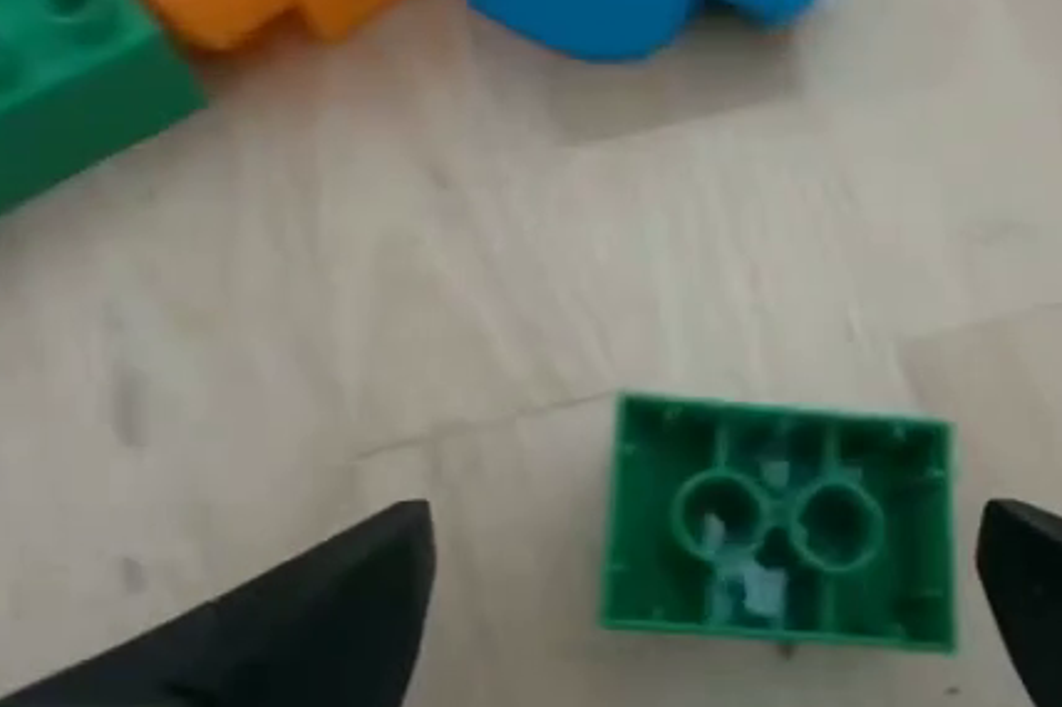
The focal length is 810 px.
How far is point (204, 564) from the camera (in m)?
0.126
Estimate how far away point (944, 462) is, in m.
0.111
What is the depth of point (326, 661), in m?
0.077
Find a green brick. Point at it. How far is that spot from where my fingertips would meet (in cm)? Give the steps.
Where the fingertips would meet: at (705, 531), depth ~ 10.9 cm
Green brick: at (782, 529), depth ~ 11.1 cm
Forward = object depth - fingertip depth = 11.1 - 10.9 = 0.2 cm
Right of the fingertips ~ 1.1 cm
Down from the fingertips ~ 0.0 cm
Straight-line distance = sqrt(forward**2 + right**2 + down**2) = sqrt(0.2**2 + 1.1**2 + 0.0**2) = 1.1 cm
